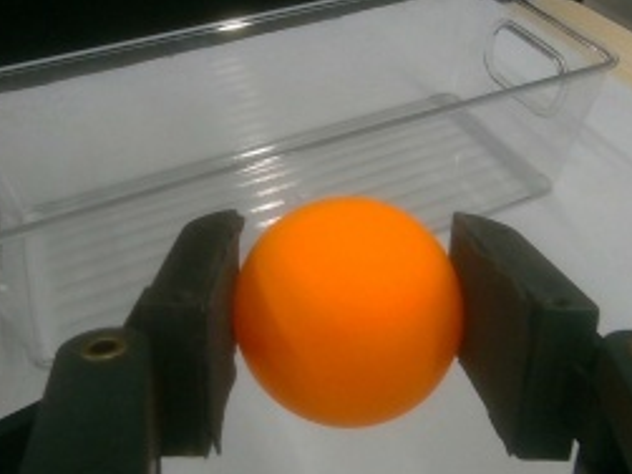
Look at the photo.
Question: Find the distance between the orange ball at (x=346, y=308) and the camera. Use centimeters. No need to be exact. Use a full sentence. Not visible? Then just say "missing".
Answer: The estimated depth of the orange ball at (x=346, y=308) from the camera is 7 cm.

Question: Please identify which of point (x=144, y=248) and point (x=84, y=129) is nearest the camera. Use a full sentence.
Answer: Comparing point (x=144, y=248) and point (x=84, y=129), the smaller distance from the camera belongs to point (x=144, y=248).

